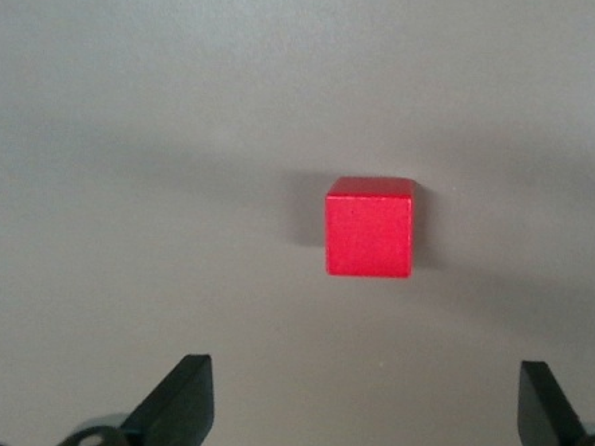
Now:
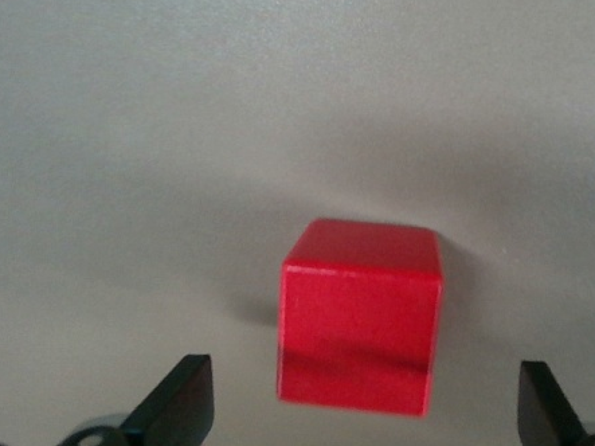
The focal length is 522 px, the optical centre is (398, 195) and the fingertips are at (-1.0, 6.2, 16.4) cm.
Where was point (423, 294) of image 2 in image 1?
[403, 207]
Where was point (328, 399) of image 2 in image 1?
[354, 270]
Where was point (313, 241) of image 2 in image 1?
[340, 185]
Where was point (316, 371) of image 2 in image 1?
[347, 253]
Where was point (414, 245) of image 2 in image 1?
[399, 186]
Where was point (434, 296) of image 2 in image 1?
[408, 207]
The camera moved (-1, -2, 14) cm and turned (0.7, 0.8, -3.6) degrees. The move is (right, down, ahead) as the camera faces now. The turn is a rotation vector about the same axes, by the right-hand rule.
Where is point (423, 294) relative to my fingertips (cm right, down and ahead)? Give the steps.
Match in image 1: (403, 207)
Lens distortion: small
Corrected for the turn = (403, 207) rotated by (-0.7, -0.8, 3.6) degrees = (395, 213)
Parallax in y = 213 - 294 = -81 px
Pixels from centre = 213 - 195 = 18 px
Depth = (focal length × move down - pixels from centre × move ahead) / parallax = (522 × (-2) - 18 × 14) / (-81) = (-1044 - 252) / (-81) = -1296 / (-81) = 16.0 cm
Right of the camera = (x - centre x) × depth / focal length = (423 - 398) × 16.0 / 522 = 0.8 cm
Down from the camera = (y - centre y) × depth / focal length = (294 - 195) × 16.0 / 522 = 3.0 cm
From the fingertips = (right, down, depth) - fingertips = (0.8, 3.0, 16.0) - (-1.0, 6.2, 16.4) = (1.8, -3.2, -0.4) cm
Between the fingers? no
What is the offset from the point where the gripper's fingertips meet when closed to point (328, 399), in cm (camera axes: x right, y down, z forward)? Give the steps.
Match in image 1: (354, 270)
Lens distortion: small
Corrected for the turn = (354, 270) rotated by (-0.7, -0.8, 3.6) degrees = (342, 273)
Parallax in y = 273 - 399 = -126 px
Pixels from centre = 273 - 195 = 78 px
Depth = (focal length × move down - pixels from centre × move ahead) / parallax = (522 × (-2) - 78 × 14) / (-126) = (-1044 - 1092) / (-126) = -2136 / (-126) = 17.0 cm
Right of the camera = (x - centre x) × depth / focal length = (328 - 398) × 17.0 / 522 = -2.3 cm
Down from the camera = (y - centre y) × depth / focal length = (399 - 195) × 17.0 / 522 = 6.6 cm
From the fingertips = (right, down, depth) - fingertips = (-2.3, 6.6, 17.0) - (-1.0, 6.2, 16.4) = (-1.3, 0.4, 0.6) cm
Between the fingers? yes
